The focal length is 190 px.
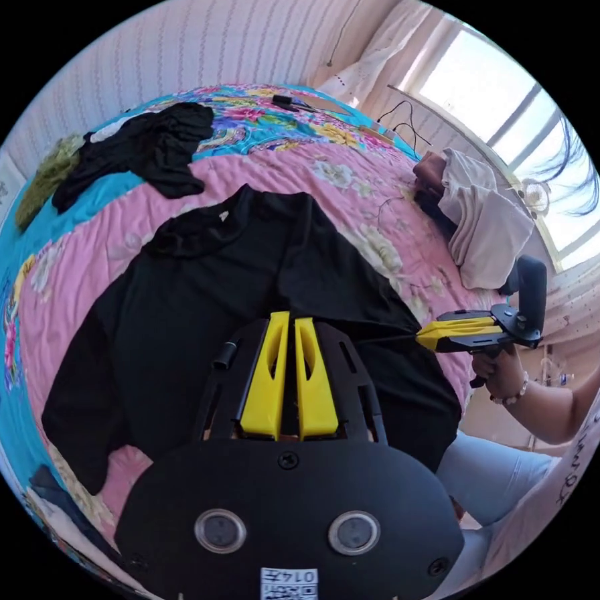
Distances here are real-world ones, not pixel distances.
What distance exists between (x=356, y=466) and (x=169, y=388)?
276 mm

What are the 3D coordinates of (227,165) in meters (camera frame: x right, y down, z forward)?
(-0.184, -0.351, 0.397)

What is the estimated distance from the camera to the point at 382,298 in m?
0.353

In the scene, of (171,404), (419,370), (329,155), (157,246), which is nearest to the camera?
(171,404)

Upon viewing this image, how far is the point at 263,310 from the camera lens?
0.971ft

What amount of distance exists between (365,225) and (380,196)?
0.165 m

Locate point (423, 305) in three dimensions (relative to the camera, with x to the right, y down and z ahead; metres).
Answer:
(0.295, 0.010, 0.394)

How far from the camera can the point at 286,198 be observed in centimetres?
36.2

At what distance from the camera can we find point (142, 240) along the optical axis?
0.274 m

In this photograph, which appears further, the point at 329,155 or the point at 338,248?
the point at 329,155

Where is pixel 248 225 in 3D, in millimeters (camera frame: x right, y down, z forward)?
(-95, -140, 330)

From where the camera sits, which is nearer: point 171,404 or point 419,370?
point 171,404

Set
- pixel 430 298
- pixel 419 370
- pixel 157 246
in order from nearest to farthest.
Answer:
pixel 157 246, pixel 419 370, pixel 430 298

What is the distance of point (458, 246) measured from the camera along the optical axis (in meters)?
0.486

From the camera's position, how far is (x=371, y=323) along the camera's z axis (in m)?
0.319

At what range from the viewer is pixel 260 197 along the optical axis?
33.4 centimetres

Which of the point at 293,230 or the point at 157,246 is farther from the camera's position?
the point at 293,230

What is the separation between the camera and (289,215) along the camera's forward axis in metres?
0.356

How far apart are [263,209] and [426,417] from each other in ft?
1.769

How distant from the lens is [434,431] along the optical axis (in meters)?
0.290

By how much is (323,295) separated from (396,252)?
253 mm

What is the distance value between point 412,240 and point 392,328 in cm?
31.5

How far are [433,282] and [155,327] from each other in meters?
0.614
